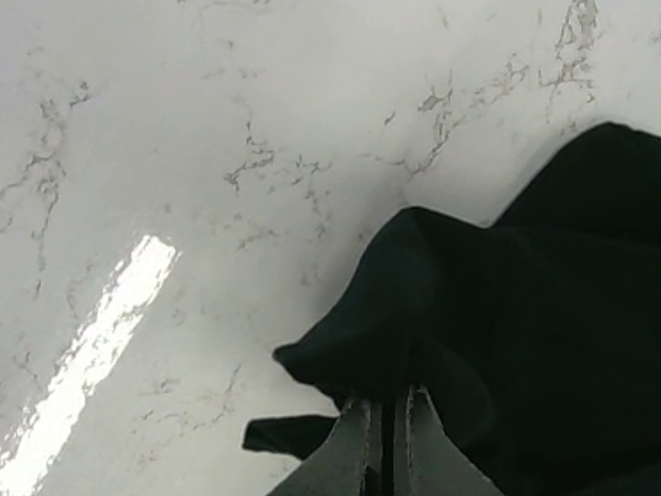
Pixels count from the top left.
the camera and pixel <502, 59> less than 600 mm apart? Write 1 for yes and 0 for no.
1
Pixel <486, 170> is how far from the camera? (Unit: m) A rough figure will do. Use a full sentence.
From the lens, pixel <486, 170> is about 0.33 m away.
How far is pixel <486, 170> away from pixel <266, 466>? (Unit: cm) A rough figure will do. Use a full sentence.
Pixel <486, 170> and pixel <266, 466> sit about 17 cm from each other.
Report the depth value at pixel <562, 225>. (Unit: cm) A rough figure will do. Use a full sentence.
From where the picture was taken, pixel <562, 225> is about 32 cm away.
